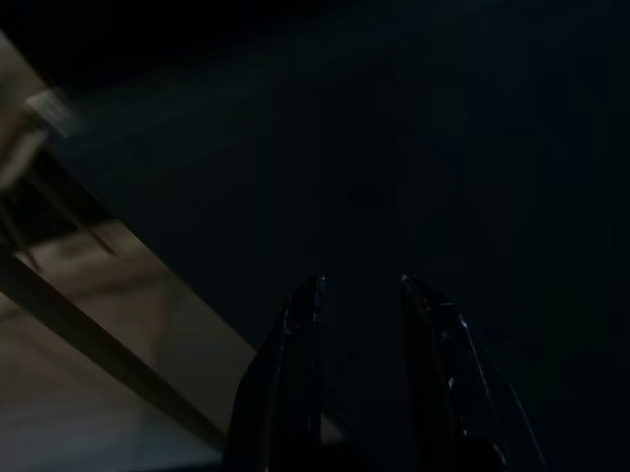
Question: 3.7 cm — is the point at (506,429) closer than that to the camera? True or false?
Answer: False

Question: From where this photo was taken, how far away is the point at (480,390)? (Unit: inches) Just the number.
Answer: 2.7

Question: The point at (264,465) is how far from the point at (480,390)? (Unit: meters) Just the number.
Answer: 0.034

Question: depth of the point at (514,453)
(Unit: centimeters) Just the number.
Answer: 6.1

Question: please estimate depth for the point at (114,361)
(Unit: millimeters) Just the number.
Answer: 582

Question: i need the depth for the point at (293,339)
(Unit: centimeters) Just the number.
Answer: 8.3

